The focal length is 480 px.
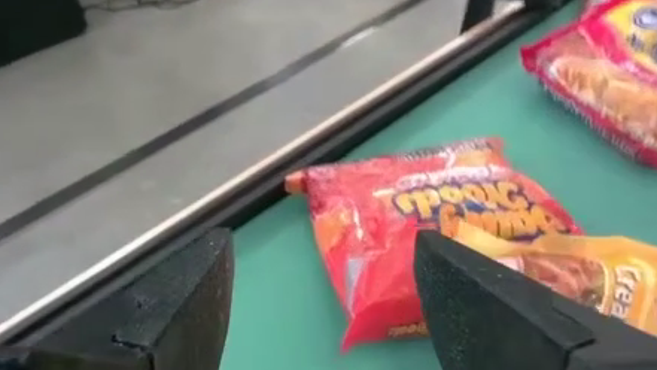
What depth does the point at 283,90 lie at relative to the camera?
2.005 meters

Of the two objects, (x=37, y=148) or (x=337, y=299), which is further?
(x=37, y=148)

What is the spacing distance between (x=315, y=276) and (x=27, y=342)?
0.160 metres

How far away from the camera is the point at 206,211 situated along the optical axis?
30.2 cm

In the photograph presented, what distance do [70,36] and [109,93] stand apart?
65.2 centimetres

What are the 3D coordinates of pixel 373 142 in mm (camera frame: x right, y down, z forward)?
(32, -32, 363)

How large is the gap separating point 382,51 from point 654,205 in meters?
1.976

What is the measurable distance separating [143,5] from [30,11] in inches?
25.35

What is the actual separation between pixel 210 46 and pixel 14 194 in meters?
1.119

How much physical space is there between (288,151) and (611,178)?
8.41 inches

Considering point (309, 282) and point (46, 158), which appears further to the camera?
point (46, 158)

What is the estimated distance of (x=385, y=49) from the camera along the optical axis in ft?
7.224

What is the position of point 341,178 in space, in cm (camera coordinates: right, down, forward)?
(0.7, -0.4, 29.1)

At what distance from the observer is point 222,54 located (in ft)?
7.339

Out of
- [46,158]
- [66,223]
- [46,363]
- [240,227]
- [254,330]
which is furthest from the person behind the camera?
[46,158]

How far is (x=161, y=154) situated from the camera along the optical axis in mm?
1743

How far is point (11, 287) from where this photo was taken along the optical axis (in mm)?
1352

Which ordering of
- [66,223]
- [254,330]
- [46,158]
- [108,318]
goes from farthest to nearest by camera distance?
[46,158] → [66,223] → [254,330] → [108,318]

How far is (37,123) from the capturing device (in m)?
1.911

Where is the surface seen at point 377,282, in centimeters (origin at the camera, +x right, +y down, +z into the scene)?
(2.3, 4.7, 23.7)

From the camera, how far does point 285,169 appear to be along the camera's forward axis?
328 mm

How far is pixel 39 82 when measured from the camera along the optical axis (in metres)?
2.126

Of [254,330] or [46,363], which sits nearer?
[46,363]
